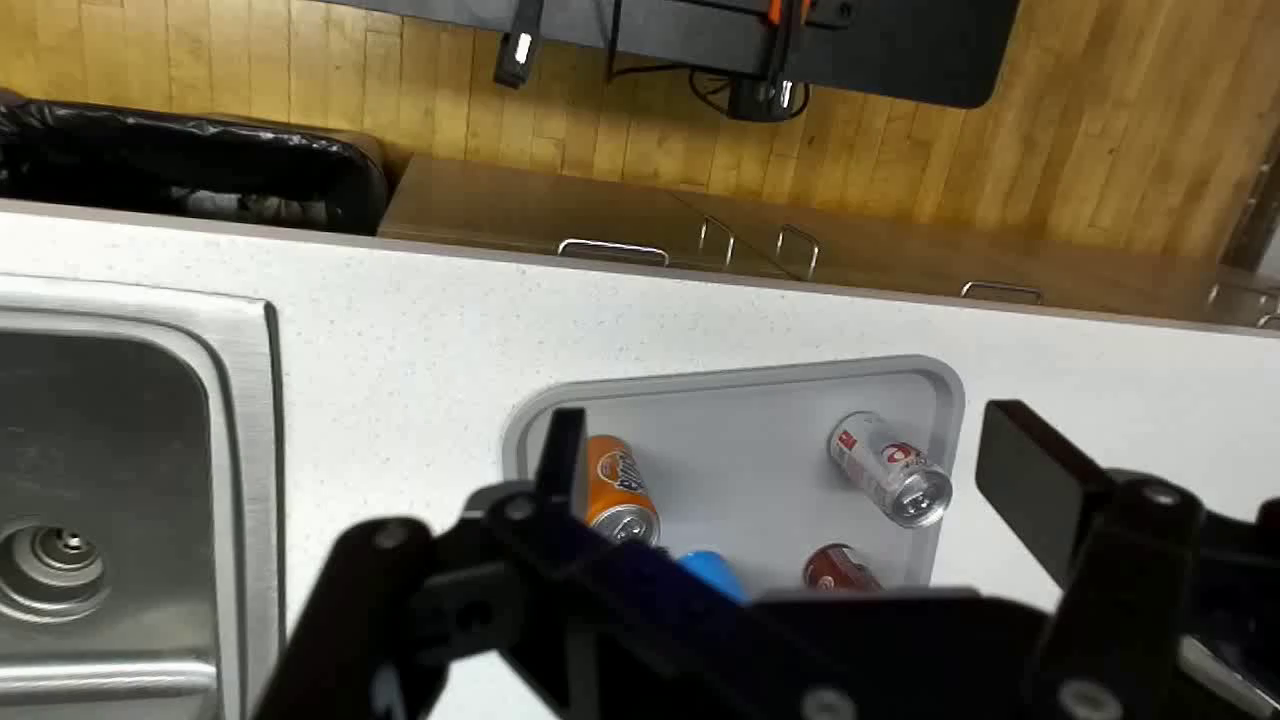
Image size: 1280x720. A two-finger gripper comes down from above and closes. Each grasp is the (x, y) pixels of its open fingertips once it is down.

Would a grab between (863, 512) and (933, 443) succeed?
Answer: Yes

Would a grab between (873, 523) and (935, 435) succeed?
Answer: Yes

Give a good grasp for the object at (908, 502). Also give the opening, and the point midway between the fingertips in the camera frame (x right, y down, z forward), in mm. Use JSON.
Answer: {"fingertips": [[866, 512], [933, 446]], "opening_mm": 76, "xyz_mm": [207, 105, 596]}

